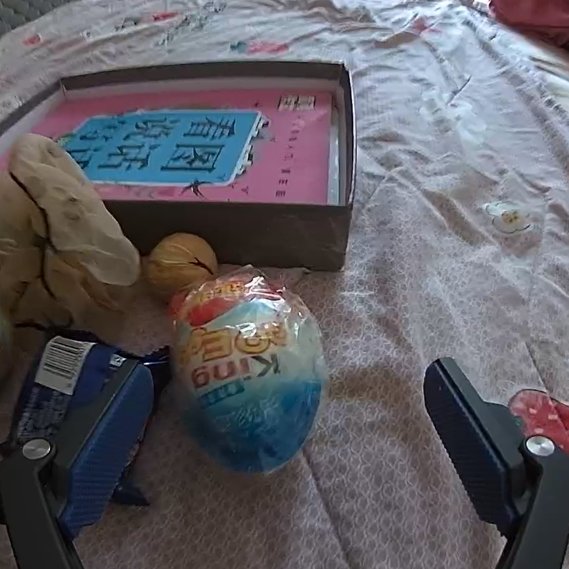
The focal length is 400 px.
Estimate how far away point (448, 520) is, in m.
0.11
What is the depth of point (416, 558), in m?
0.11
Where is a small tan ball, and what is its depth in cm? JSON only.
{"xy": [182, 263], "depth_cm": 16.9}
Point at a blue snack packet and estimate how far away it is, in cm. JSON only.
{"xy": [66, 381], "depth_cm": 12.9}
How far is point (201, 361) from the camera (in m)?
0.12
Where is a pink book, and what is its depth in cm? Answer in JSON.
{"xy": [190, 158], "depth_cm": 26.5}
